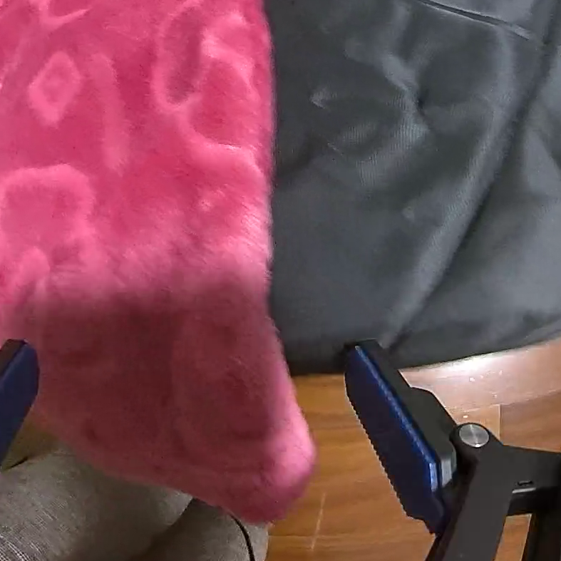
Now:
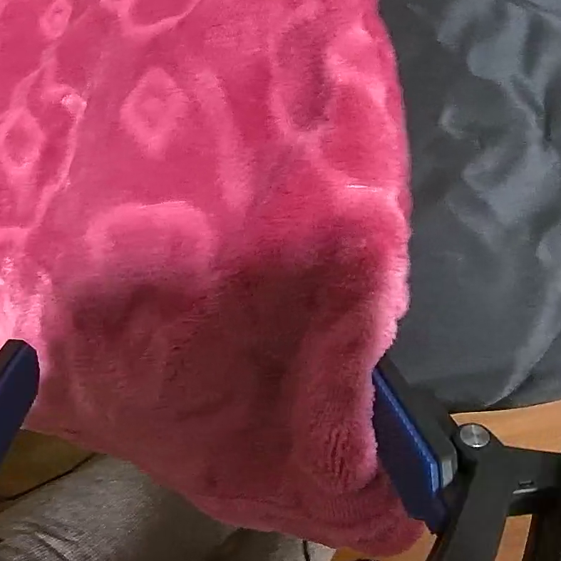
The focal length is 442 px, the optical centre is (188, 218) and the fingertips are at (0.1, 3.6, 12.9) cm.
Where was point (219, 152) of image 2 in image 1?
[105, 122]
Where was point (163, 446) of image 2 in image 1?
[48, 396]
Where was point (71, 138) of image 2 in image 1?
out of view
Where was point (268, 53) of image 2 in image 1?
[156, 38]
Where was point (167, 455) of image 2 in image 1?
[52, 404]
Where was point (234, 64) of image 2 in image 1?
[126, 47]
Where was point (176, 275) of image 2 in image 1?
[58, 229]
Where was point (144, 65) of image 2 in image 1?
[52, 49]
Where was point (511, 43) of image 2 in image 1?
[391, 31]
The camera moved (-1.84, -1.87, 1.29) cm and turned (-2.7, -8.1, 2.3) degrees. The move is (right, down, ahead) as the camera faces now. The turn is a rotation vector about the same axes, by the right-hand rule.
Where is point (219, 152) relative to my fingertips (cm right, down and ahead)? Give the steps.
Same point in image 1: (105, 122)
Lens distortion: small
Without the rotation = (105, 122) rotated by (2.7, 8.1, -2.3) degrees = (164, 104)
Shift in x = 164 − 219 = -55 px
Pixels from centre = 164 − 188 = -24 px
Depth = (focal length × move right − pixels from centre × move ahead) ÷ shift = (442 × (-1.84) − (-24) × 1.29) ÷ (-55) = (-813.28 − (-30.96)) ÷ (-55) = -782.32 ÷ (-55) = 14.2 cm
Right of the camera = (x − centre x) × depth ÷ focal length = (219 − 188) × 14.2 ÷ 442 = 1.0 cm
Down from the camera = (y − centre y) × depth ÷ focal length = (152 − 218) × 14.2 ÷ 442 = -2.1 cm
From the fingertips = (right, down, depth) − fingertips = (1.0, -2.1, 14.2) − (0.1, 3.6, 12.9) = (0.9, -5.7, 1.3) cm
Between the fingers? no
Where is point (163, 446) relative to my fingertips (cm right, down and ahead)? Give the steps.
Same point in image 1: (48, 396)
Lens distortion: large, but it has little effect on this depth
Without the rotation = (48, 396) rotated by (2.7, 8.1, -2.3) degrees = (122, 371)
Shift in y = 371 − 446 = -75 px
Pixels from centre = 371 − 218 = 153 px
Depth = (focal length × move down − pixels from centre × move ahead) ÷ shift = (442 × (-1.87) − 153 × 1.29) ÷ (-75) = (-826.54 − 197.37) ÷ (-75) = -1023.91 ÷ (-75) = 13.7 cm
Right of the camera ≈ -0.9 cm
Down from the camera ≈ 7.9 cm
From the fingertips = (right, down, depth) − fingertips = (-0.9, 7.9, 13.7) − (0.1, 3.6, 12.9) = (-1.0, 4.3, 0.8) cm
Between the fingers? no
